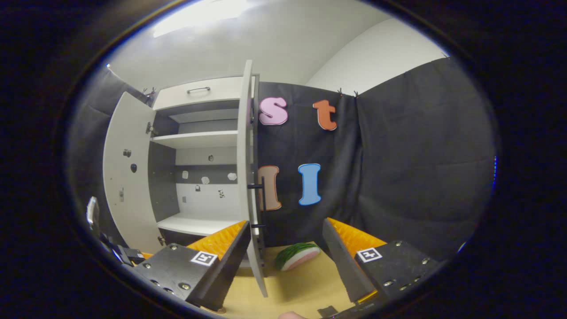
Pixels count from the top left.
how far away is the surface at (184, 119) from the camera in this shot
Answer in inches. 24.8 inches.
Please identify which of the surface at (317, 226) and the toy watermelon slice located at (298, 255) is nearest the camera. The toy watermelon slice located at (298, 255).
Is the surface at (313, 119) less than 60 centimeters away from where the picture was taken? No.
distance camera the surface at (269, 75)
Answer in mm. 2040 millimeters.
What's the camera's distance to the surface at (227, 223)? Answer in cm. 61.6 centimeters.
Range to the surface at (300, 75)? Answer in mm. 2073 millimeters.
